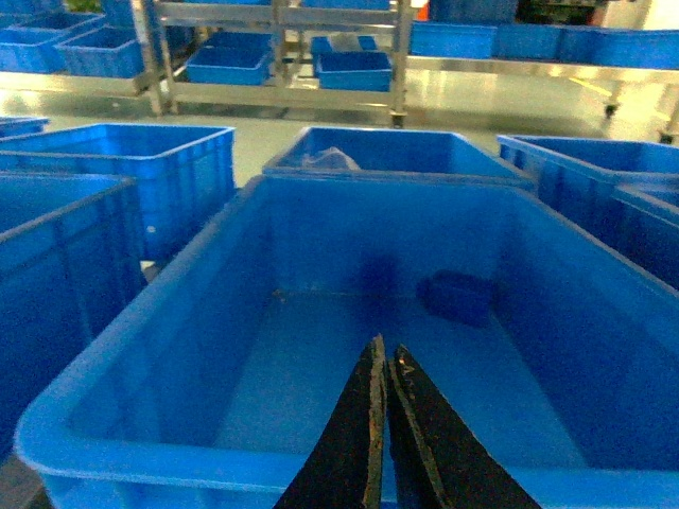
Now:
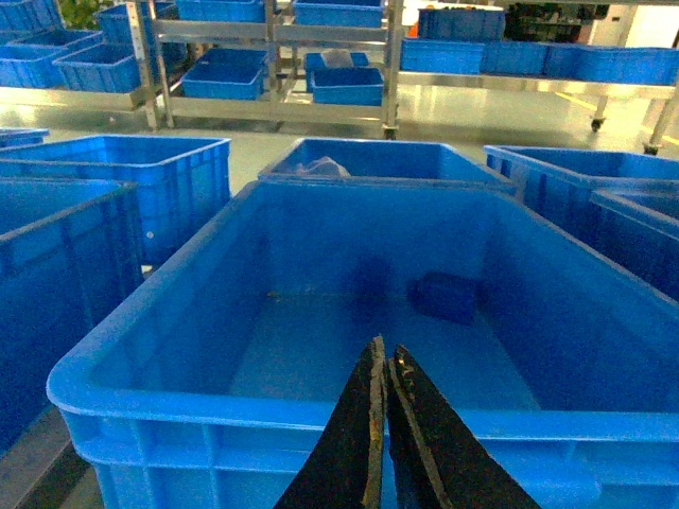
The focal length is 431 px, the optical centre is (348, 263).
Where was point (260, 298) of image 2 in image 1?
[264, 298]
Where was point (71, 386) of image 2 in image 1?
[45, 437]
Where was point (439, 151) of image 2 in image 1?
[450, 140]
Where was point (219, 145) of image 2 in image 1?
[222, 134]
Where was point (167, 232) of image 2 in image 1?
[169, 226]
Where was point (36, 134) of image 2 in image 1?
[37, 122]
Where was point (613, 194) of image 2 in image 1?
[638, 191]
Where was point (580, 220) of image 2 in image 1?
[601, 216]
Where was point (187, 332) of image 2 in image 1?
[184, 348]
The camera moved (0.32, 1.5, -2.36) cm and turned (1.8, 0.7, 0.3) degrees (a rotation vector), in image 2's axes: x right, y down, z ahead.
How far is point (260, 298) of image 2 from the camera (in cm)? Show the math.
Same point in image 1: (264, 298)
Lens distortion: small
With the camera's turn undone = (264, 298) rotated by (-1.8, -0.7, -0.3) degrees = (258, 312)
Shift in y = 312 - 298 = 14 px
Pixels from centre = 312 - 263 = 49 px
Depth = (focal length * move down - pixels from centre * move ahead) / shift = (431 * 1.5 - 49 * (-2.36)) / 14 = (646.5 - (-115.64)) / 14 = 762.14 / 14 = 54.4 cm
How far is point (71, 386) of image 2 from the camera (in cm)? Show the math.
Same point in image 1: (45, 437)
Lens distortion: small
With the camera's turn undone = (45, 437) rotated by (-1.8, -0.7, -0.3) degrees = (34, 456)
Shift in y = 456 - 386 = 70 px
Pixels from centre = 456 - 263 = 193 px
Depth = (focal length * move down - pixels from centre * move ahead) / shift = (431 * 1.5 - 193 * (-2.36)) / 70 = (646.5 - (-455.48)) / 70 = 1101.98 / 70 = 15.7 cm
